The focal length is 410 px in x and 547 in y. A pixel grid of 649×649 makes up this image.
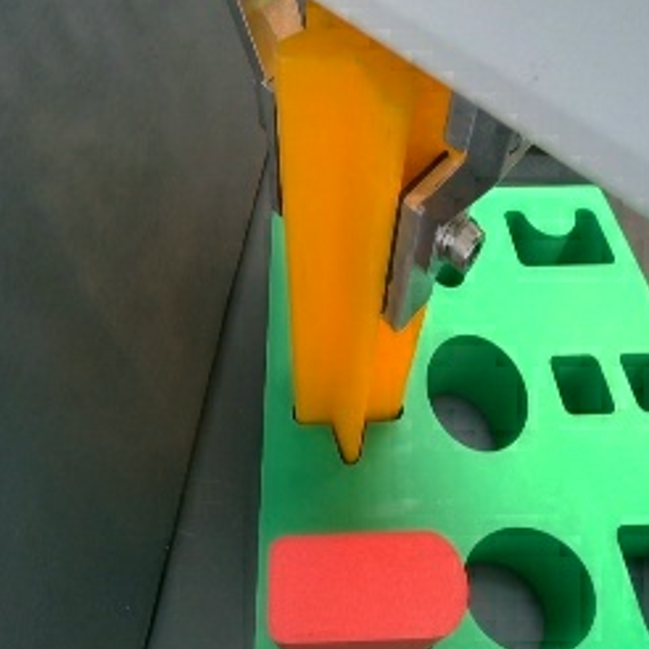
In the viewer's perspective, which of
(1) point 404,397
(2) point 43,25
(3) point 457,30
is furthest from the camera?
(2) point 43,25

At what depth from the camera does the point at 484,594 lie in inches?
8.45

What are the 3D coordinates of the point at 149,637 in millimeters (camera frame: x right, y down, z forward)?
(-91, 121, 210)

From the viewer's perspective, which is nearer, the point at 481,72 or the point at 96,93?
the point at 481,72

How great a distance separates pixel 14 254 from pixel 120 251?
0.176 ft

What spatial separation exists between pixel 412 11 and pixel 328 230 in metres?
0.063

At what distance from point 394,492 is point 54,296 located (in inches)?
7.32

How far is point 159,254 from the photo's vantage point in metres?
0.263

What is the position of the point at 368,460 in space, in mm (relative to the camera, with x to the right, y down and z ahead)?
(21, 50, 201)

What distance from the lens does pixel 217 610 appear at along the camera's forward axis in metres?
0.216

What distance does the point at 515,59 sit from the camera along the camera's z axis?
0.065m

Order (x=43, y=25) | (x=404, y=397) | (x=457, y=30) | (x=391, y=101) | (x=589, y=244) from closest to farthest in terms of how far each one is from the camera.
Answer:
(x=457, y=30) → (x=391, y=101) → (x=404, y=397) → (x=43, y=25) → (x=589, y=244)

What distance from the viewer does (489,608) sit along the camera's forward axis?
0.696 ft

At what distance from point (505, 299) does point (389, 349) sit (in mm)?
113

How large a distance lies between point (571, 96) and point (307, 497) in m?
0.163

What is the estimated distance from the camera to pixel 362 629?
0.121 meters

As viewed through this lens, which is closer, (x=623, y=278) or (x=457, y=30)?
(x=457, y=30)

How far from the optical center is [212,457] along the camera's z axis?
253 millimetres

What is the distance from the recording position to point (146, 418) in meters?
0.233

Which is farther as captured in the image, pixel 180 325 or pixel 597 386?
pixel 180 325

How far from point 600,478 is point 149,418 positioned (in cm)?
23.6

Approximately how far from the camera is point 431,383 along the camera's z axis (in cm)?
24.8

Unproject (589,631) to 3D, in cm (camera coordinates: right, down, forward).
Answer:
(11.0, 9.5, 17.0)
